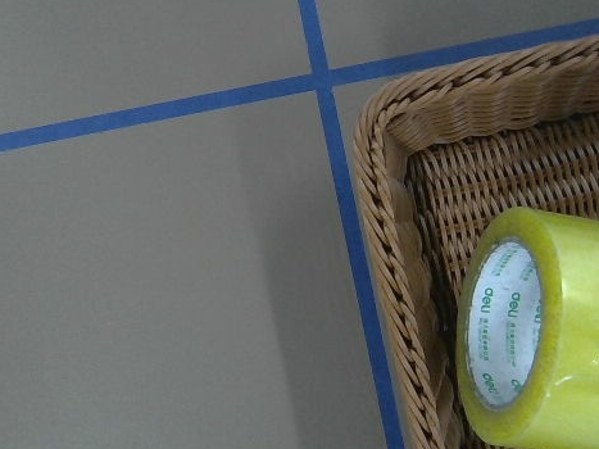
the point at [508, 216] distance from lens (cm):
28.1
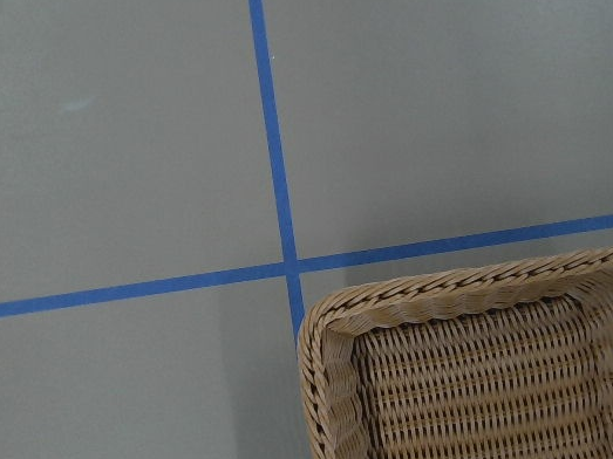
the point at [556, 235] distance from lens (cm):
40.9
